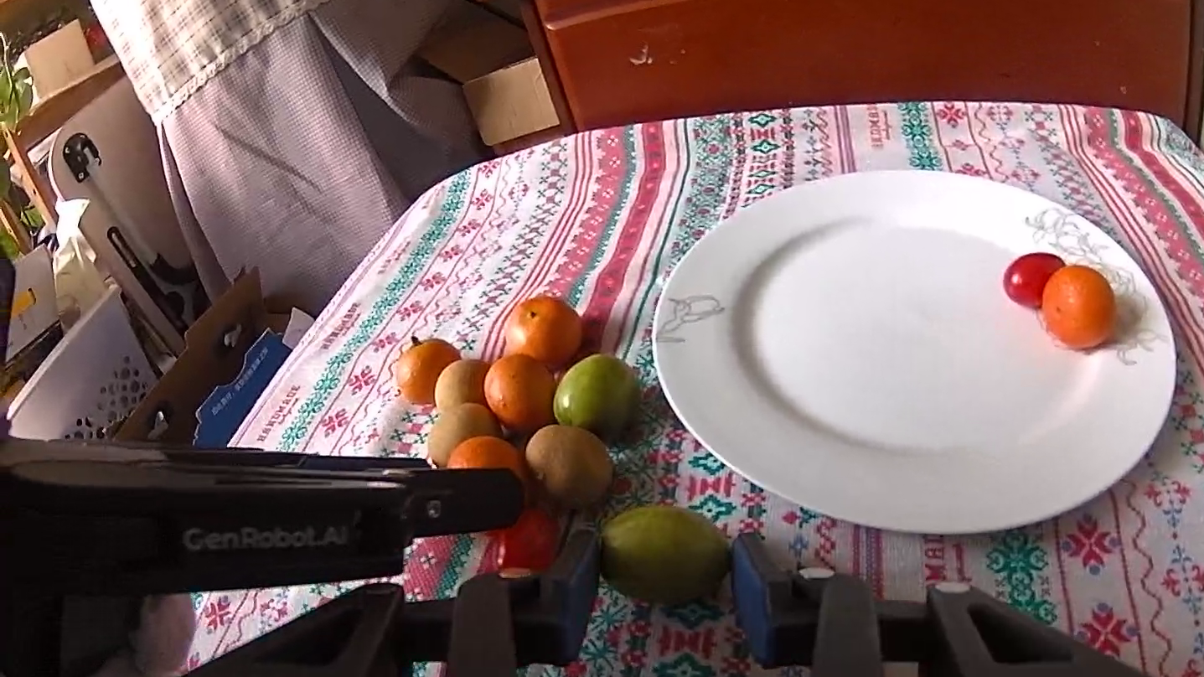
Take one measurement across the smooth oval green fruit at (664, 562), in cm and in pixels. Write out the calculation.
Physical span: about 2.5 cm
Endpoints: (664, 503), (664, 606)
Span in pixels = 606 - 503 = 103 px
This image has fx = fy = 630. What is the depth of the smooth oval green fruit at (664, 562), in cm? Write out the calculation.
Distance from the camera = focal length * physical span / span in pixels = 630 * 2.5 / 103 = 15.3 cm
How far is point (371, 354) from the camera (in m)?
0.310
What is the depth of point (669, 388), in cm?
21.6
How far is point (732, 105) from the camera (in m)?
0.369
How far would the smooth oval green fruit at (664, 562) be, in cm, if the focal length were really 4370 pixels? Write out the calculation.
Distance from the camera = focal length * physical span / span in pixels = 4370 * 2.5 / 103 = 106.1 cm
